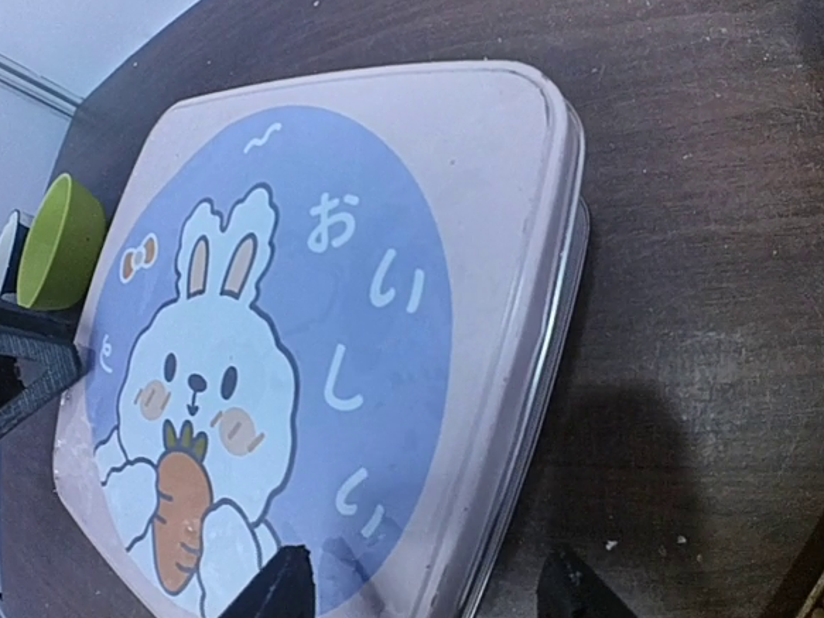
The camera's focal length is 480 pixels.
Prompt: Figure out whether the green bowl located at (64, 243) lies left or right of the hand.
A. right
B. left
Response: B

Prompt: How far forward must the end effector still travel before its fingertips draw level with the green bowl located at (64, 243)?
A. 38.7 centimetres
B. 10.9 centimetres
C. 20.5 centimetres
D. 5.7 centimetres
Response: C

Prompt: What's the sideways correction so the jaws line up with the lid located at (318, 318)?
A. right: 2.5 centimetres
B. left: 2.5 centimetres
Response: B

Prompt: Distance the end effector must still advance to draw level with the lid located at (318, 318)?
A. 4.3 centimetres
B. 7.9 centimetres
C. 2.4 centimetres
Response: A

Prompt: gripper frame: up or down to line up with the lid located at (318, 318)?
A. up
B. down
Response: A

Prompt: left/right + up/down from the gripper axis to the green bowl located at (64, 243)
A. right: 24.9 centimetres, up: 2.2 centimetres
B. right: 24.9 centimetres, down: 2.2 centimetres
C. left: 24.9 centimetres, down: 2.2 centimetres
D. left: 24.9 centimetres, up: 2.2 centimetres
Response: D

